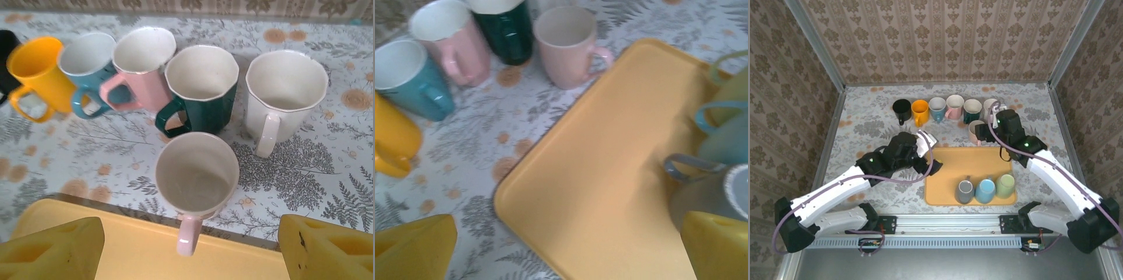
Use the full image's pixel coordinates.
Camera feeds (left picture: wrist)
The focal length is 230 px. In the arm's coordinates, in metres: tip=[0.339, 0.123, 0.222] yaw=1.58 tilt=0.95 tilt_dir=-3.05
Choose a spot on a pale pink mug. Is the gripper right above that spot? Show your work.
Pale pink mug: pixel (197, 175)
Going straight down, the gripper lands at: (209, 251)
Error right in the image: about -0.010 m
Error up in the image: about 0.092 m
Image right, in the arm's axes = (cos(yaw), sin(yaw)) = (cos(1.58), sin(1.58)) = (-0.009, 1.000)
Image up, in the arm's axes = (-sin(yaw), cos(yaw)) = (-1.000, -0.009)
Move = error right * image right + error up * image up = -0.010 * (-0.009, 1.000) + 0.092 * (-1.000, -0.009) = (-0.092, -0.011) m
Goal = tip + move = (0.339, 0.123) + (-0.092, -0.011) = (0.247, 0.112) m
Distance to move = sqrt((-0.092)^2 + (-0.011)^2) = 0.093 m
Lined up (within 0.02 m)? 0.093 >= 0.02, so no
